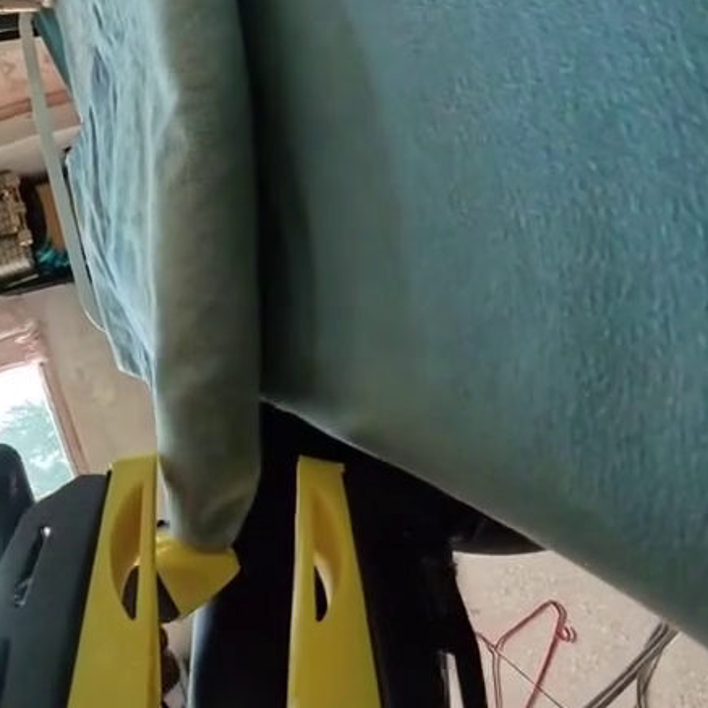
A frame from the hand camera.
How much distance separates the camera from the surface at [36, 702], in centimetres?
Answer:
About 4 centimetres.
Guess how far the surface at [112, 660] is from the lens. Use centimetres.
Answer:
Close to 5 centimetres.
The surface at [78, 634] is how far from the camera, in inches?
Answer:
The camera is 2 inches from the surface at [78, 634].
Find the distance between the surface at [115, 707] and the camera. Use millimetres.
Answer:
45 millimetres, roughly.
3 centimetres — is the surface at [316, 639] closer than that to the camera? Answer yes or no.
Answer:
no
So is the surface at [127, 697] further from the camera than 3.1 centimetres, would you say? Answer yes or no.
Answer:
yes
